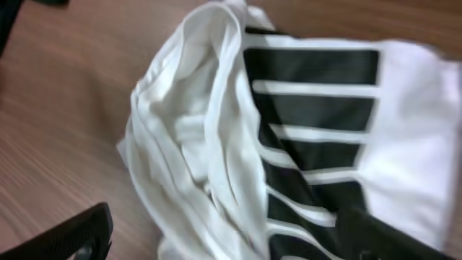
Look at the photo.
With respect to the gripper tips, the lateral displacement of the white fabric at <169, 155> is 0.05 m to the left.
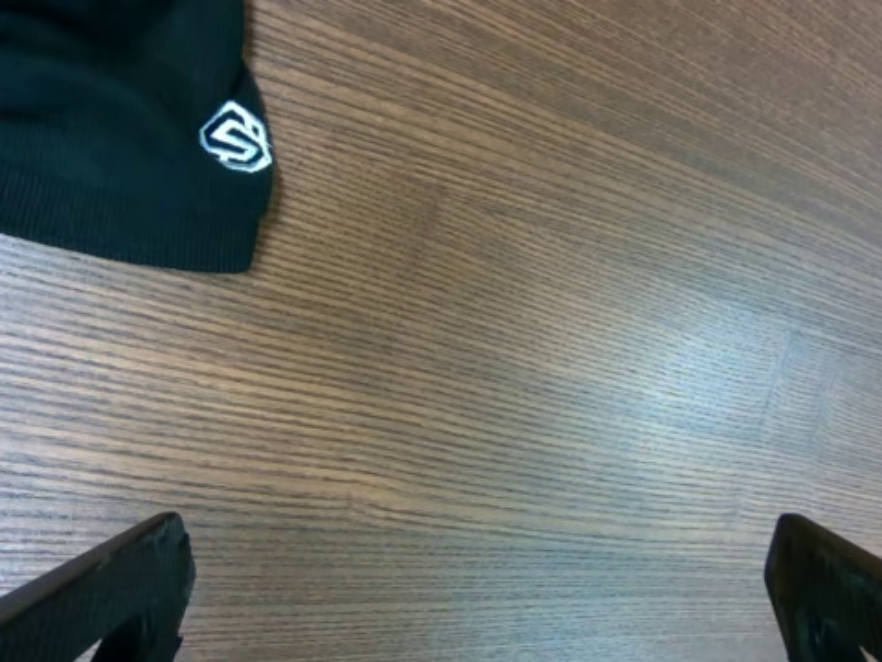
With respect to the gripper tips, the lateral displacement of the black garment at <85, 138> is 0.08 m to the left.
